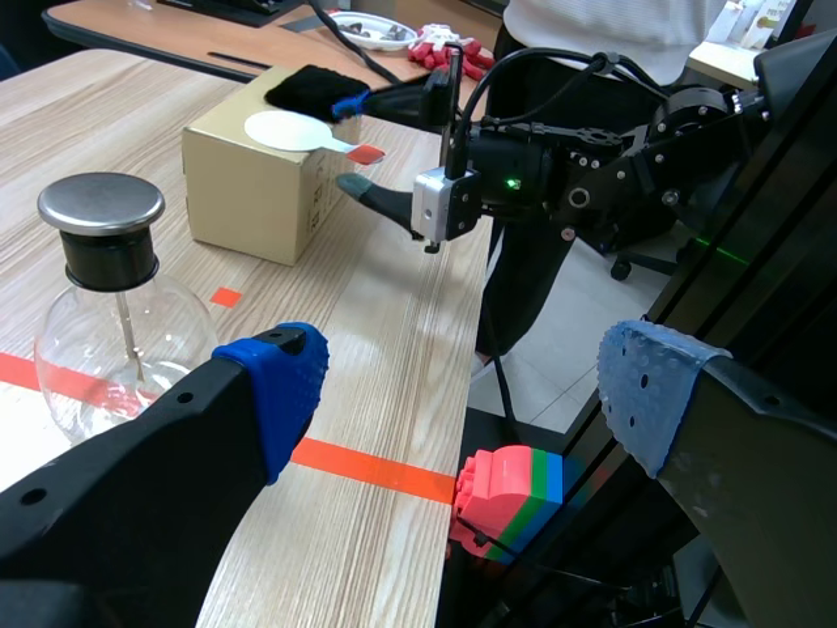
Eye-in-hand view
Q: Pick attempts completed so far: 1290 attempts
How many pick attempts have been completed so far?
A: So far, 1290 pick attempts have been completed.
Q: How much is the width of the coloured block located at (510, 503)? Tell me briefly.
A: About 61 mm across.
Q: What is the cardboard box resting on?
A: It is resting on a light tabletop with a wood-grain pattern.
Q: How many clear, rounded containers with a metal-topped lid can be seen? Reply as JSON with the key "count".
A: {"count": 1}
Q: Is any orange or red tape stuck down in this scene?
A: Yes, there is.
